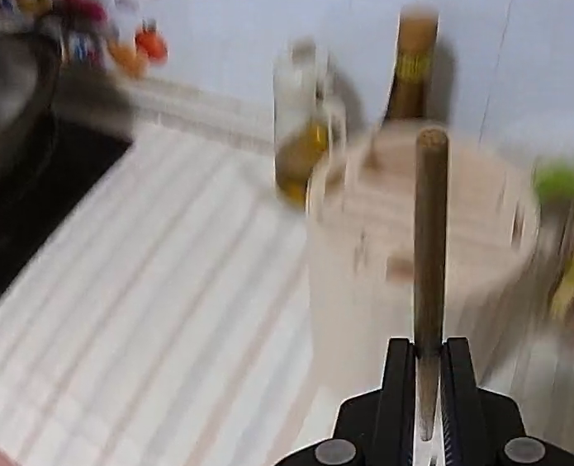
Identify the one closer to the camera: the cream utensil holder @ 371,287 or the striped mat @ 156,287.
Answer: The cream utensil holder
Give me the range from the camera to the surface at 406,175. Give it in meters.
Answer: Roughly 0.319m
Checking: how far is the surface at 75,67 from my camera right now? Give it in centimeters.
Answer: Roughly 76.1cm
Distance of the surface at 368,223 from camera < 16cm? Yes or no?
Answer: No
